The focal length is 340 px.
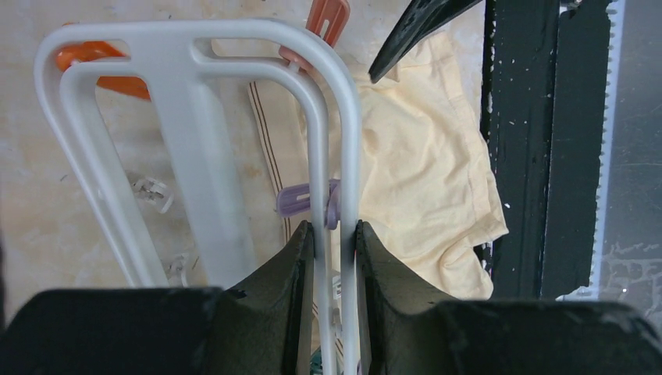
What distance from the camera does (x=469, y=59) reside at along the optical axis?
30.4 centimetres

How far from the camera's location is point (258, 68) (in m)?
0.11

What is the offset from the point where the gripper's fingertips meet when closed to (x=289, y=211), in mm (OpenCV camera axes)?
(-24, -7, 21)

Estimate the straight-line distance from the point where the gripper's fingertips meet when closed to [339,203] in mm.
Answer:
22

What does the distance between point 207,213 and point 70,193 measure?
210mm

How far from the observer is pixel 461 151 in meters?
0.30

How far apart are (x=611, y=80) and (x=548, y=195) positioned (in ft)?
0.41

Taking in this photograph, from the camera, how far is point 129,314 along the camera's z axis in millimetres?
32

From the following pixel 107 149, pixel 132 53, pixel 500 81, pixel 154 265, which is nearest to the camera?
pixel 132 53

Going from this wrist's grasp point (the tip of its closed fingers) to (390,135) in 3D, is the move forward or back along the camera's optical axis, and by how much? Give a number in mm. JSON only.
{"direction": "forward", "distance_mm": 138}

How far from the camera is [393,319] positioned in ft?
0.20

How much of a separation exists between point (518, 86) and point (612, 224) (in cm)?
17.0

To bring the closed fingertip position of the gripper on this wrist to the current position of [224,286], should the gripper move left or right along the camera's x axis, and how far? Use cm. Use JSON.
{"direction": "left", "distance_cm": 5.5}

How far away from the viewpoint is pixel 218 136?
130mm

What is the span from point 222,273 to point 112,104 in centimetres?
20.2

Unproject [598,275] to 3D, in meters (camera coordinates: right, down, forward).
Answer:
(0.264, 0.089, 0.336)

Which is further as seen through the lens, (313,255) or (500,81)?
(500,81)

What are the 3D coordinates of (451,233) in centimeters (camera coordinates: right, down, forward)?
(10.6, 4.3, 31.1)

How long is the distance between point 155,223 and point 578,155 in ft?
1.29

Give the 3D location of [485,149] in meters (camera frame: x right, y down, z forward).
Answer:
(0.135, -0.034, 0.305)

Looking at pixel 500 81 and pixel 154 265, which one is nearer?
pixel 154 265

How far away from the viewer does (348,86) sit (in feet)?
0.34

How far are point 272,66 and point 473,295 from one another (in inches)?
11.57

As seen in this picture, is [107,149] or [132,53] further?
[107,149]

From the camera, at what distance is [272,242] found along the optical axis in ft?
0.98

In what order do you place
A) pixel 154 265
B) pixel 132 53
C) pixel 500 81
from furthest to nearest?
pixel 500 81, pixel 154 265, pixel 132 53

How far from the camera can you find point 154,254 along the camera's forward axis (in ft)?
0.60
